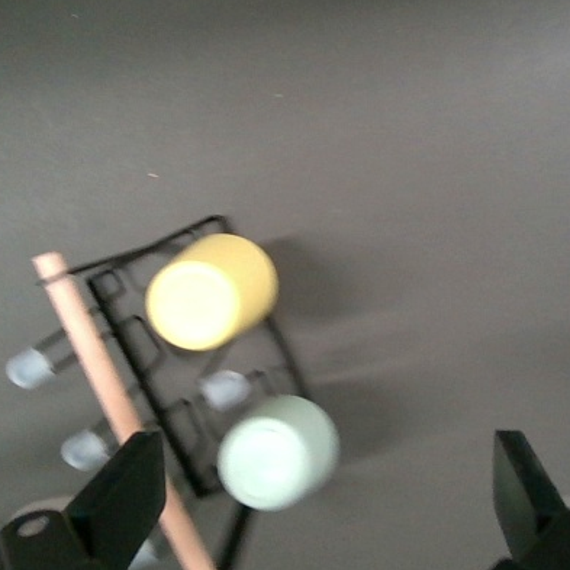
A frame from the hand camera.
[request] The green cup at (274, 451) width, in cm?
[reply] roughly 6.6 centimeters
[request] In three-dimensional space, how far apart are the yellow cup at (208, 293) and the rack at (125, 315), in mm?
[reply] roughly 197 millimeters
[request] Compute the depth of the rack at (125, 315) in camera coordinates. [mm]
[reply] roughly 501 millimeters
